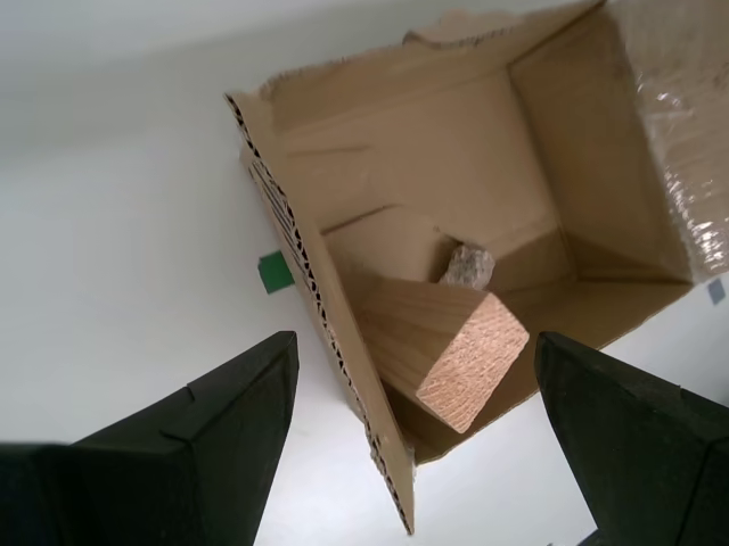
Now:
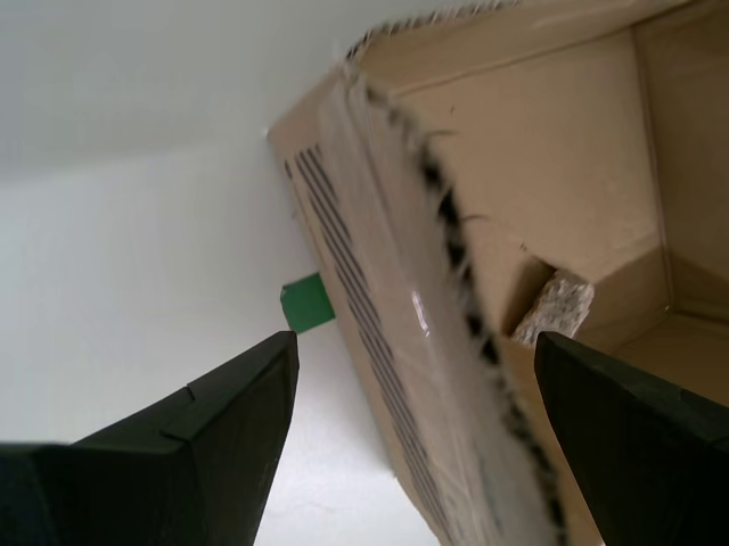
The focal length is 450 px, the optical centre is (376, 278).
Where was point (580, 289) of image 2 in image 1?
[477, 253]
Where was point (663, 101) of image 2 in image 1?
[536, 118]
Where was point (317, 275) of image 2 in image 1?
[279, 252]
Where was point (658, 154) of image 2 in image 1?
[542, 156]
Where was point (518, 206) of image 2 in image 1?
[429, 198]
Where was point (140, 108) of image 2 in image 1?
[156, 143]
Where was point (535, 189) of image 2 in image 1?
[441, 185]
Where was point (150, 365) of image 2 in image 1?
[164, 313]
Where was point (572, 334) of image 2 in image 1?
[475, 288]
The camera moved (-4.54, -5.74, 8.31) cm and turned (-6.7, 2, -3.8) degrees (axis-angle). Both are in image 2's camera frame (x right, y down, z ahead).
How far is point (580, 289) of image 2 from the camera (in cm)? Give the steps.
Same point in image 1: (477, 253)
Lens distortion: small
Without the rotation = (477, 253) rotated by (6.7, -2, 3.8) degrees = (465, 206)
Disparity in x = 465 − 580 = -115 px
Pixels from centre = 465 − 376 = 89 px
Depth = (focal length × move right − pixels from centre × move ahead) ÷ disparity = (450 × (-4.54) − 89 × 8.31) ÷ (-115) = (-2043 − 739.59) ÷ (-115) = -2782.59 ÷ (-115) = 24.2 cm
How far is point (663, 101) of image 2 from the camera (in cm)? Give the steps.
Same point in image 1: (536, 118)
Lens distortion: small
Without the rotation = (536, 118) rotated by (6.7, -2, 3.8) degrees = (538, 69)
Disparity in x = 538 − 663 = -125 px
Pixels from centre = 538 − 376 = 162 px
Depth = (focal length × move right − pixels from centre × move ahead) ÷ disparity = (450 × (-4.54) − 162 × 8.31) ÷ (-125) = (-2043 − 1346.22) ÷ (-125) = -3389.22 ÷ (-125) = 27.1 cm
